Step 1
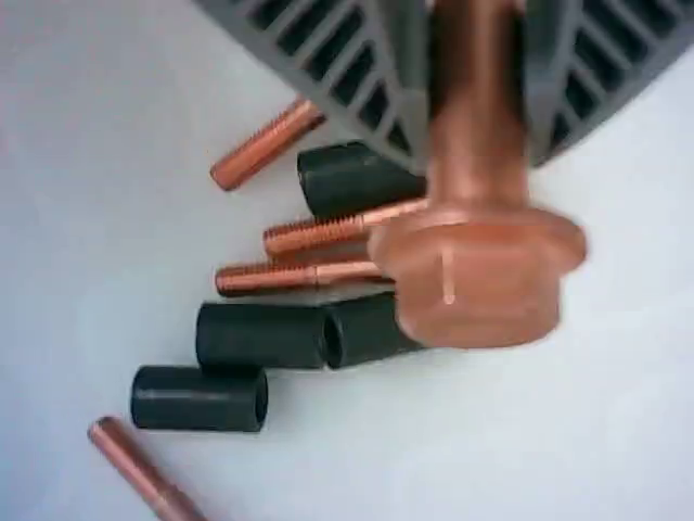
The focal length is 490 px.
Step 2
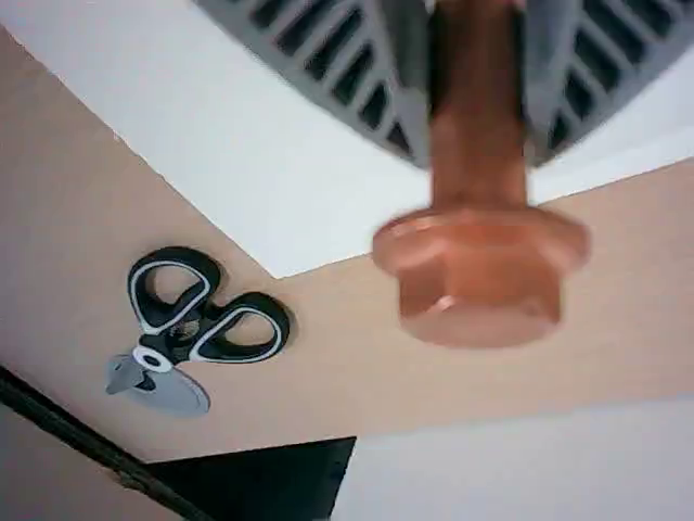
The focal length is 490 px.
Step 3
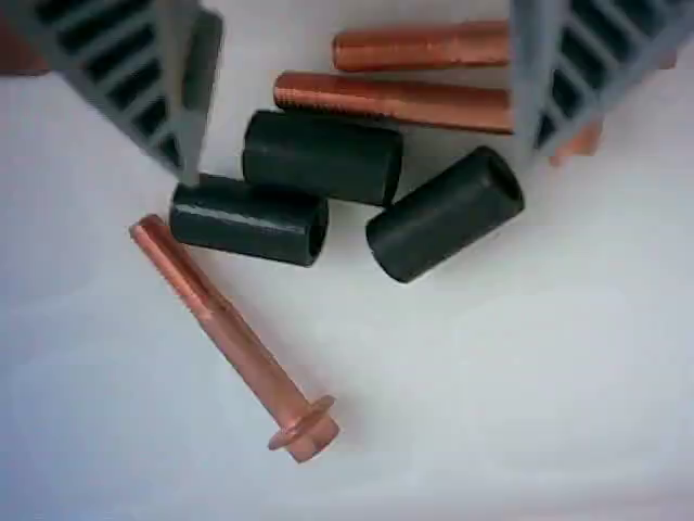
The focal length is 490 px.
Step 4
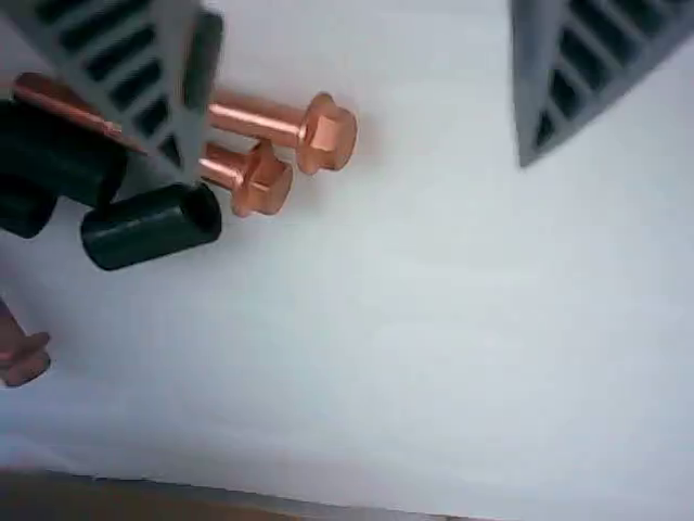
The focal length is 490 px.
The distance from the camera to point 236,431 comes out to 20.2cm.
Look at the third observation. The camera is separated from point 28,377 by 19.3cm.
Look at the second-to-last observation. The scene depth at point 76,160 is 19.8cm.
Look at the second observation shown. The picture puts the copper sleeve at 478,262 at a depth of 8.3cm.
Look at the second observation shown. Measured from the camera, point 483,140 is 8.9cm away.
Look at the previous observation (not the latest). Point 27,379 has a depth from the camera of 19.3cm.
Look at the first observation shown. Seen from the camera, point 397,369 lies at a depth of 29.4cm.
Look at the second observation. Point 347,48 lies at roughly 8.0cm from the camera.
